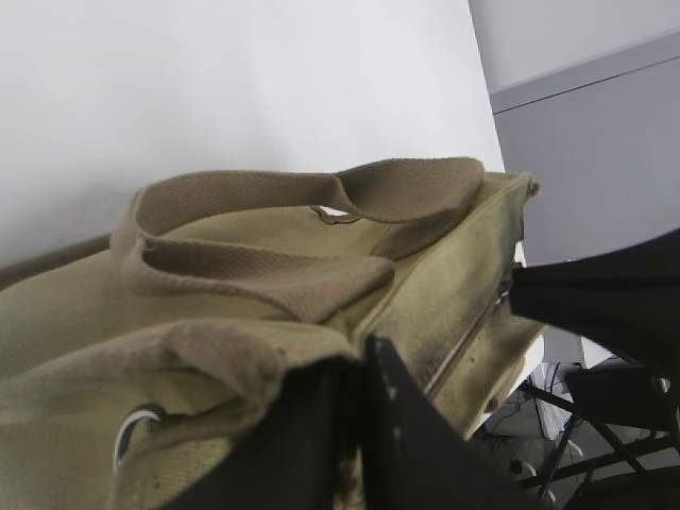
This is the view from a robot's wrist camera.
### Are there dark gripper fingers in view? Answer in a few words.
Yes, there are.

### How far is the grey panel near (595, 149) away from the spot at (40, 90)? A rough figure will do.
about 895mm

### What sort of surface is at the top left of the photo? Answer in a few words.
A plain white, smooth surface.

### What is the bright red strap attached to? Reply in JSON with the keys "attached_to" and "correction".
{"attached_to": "a khaki fabric item that looks like a bag", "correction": "The strap is brown or tan, not bright red."}

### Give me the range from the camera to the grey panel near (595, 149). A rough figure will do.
about 935mm

